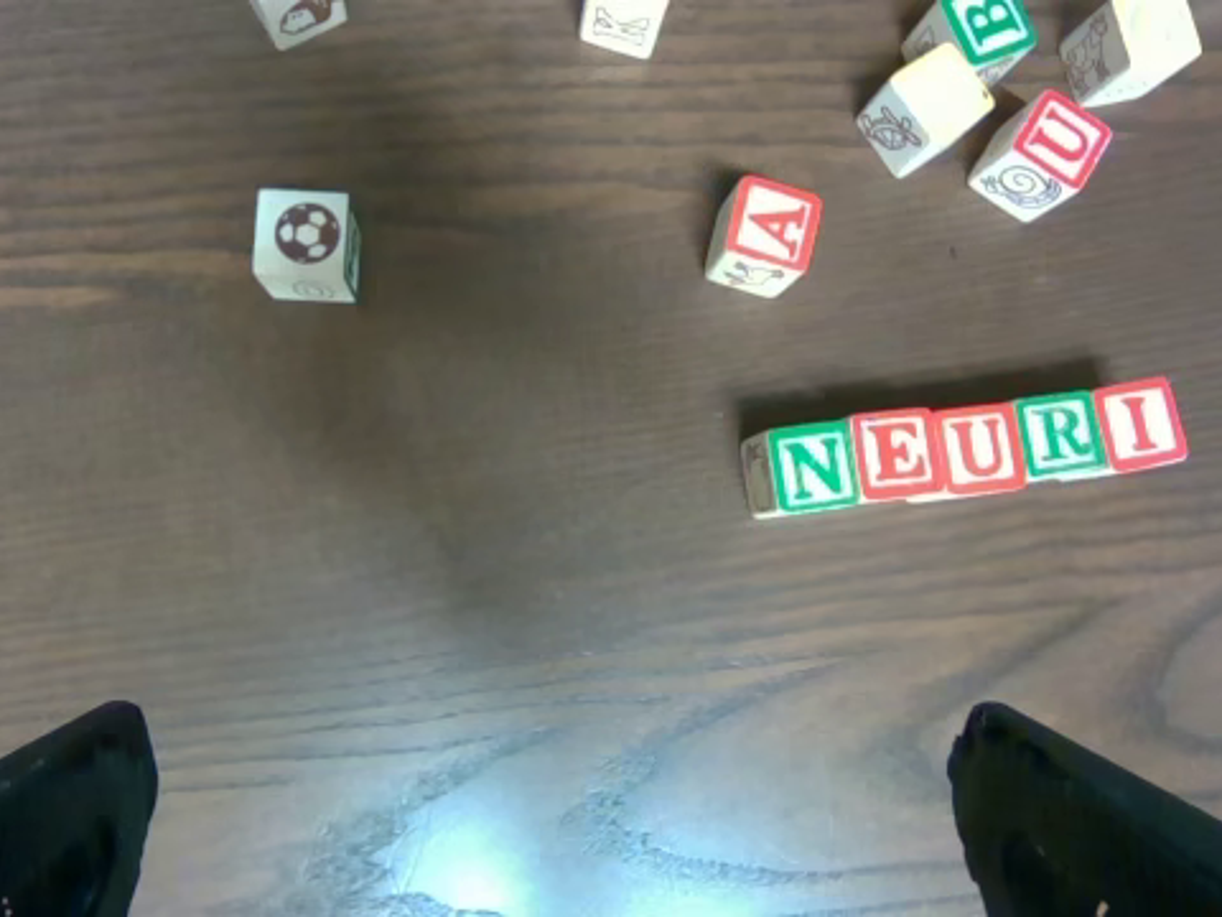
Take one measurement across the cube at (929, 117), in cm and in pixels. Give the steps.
Physical size ≈ 3.2 cm
Edge pixels: (896, 72), (949, 143)
Apparent size = √((949 - 896)² + (143 - 72)²) = 89 px
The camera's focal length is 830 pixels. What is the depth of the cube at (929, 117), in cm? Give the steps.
Depth = focal length × physical size / apparent size = 830 × 3.2 / 89 = 29.8 cm
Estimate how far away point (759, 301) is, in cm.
32.2
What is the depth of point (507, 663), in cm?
29.8
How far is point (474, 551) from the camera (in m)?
0.30
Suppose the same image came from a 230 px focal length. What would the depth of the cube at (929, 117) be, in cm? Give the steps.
Depth = focal length × physical size / apparent size = 230 × 3.2 / 89 = 8.3 cm
